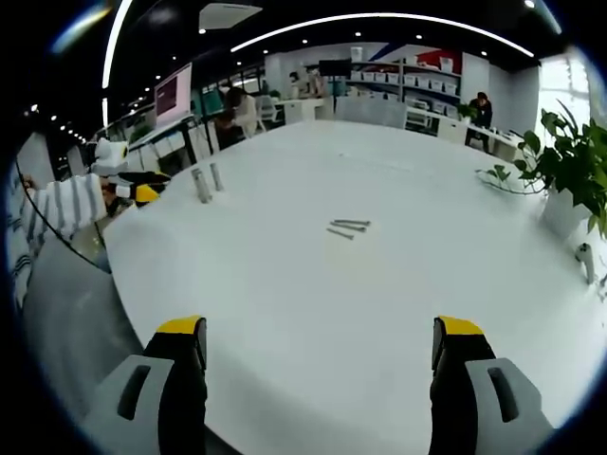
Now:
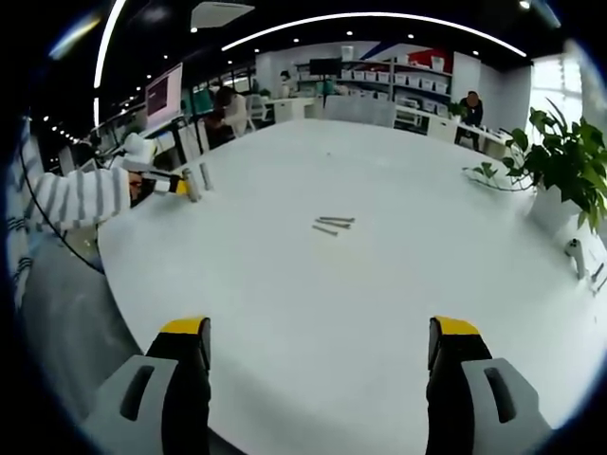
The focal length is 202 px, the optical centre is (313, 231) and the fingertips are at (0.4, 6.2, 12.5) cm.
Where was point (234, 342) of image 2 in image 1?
[238, 342]
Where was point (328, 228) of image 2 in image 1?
[343, 231]
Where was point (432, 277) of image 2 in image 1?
[443, 280]
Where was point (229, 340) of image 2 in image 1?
[233, 341]
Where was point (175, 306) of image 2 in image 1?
[182, 306]
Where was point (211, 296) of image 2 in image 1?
[218, 297]
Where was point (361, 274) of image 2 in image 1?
[376, 279]
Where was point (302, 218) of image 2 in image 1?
[314, 221]
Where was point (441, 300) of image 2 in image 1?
[449, 302]
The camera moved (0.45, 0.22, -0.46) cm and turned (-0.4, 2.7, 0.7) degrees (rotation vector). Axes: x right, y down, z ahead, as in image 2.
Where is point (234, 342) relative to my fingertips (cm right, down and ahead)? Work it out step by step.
Same point in image 1: (238, 342)
Lens distortion: too large to triangulate
Estimated depth ≈ 16.2 cm
Right of the camera ≈ -7.6 cm
Down from the camera ≈ 10.7 cm
Offset = (right, down, depth) − fingertips = (-7.6, 10.7, 16.2) − (0.4, 6.2, 12.5) = (-8.0, 4.5, 3.7) cm
Would closing now pinch that exact spot? no
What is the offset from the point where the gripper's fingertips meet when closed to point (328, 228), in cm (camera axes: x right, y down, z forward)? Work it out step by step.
Same point in image 1: (343, 231)
Lens distortion: small
Without the rotation = (343, 231) rotated by (0.4, -2.7, -0.7) degrees = (333, 229)
Parallax in x = 333 − 328 = 5 px, too small to triangulate
Estimated depth ≈ 28.8 cm
Right of the camera = (x − centre x) × depth / focal length = (328 − 313) × 28.8 / 202 = 2.1 cm
Down from the camera = (y − centre y) × depth / focal length = (228 − 231) × 28.8 / 202 = -0.4 cm
Offset = (right, down, depth) − fingertips = (2.1, -0.4, 28.8) − (0.4, 6.2, 12.5) = (1.7, -6.6, 16.3) cm
Would closing now pinch that exact spot? no
